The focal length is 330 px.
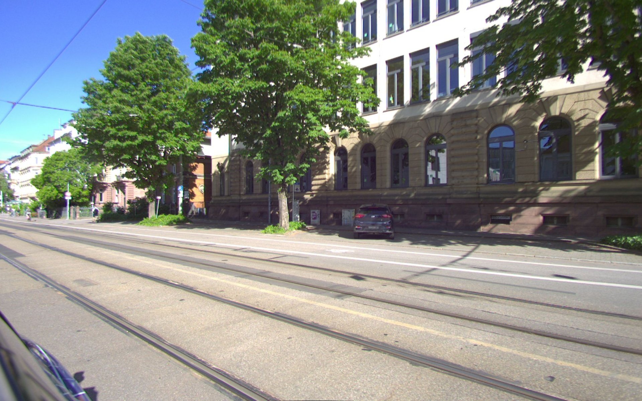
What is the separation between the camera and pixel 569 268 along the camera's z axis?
774 cm

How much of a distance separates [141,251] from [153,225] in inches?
703

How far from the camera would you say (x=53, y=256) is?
32.5ft

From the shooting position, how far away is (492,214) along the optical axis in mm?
16883

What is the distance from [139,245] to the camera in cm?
1298

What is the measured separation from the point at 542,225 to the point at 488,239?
11.4 ft

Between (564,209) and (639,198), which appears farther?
(564,209)

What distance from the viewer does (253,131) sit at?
22.5 meters

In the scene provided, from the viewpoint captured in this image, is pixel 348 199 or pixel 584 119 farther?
pixel 348 199

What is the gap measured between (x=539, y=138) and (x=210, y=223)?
25.2 meters

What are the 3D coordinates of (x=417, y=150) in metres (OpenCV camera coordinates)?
(5.92, -2.79, 19.48)

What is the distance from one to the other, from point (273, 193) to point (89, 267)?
769 inches

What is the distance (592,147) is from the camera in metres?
14.4

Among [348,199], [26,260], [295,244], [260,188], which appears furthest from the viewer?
[260,188]

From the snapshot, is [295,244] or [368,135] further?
[368,135]

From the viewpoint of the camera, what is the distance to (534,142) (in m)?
15.8

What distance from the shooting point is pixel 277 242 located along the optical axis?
13726 millimetres

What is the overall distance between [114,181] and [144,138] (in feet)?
104

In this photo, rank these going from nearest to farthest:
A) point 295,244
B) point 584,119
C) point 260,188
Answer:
point 295,244, point 584,119, point 260,188

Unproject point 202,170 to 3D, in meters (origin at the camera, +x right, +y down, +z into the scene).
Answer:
(-13.60, -3.34, 40.07)

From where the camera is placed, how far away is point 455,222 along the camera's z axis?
17709 millimetres

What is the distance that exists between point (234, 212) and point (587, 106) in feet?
83.0

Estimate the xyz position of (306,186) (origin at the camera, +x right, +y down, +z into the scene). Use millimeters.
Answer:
(-714, -936, 25447)
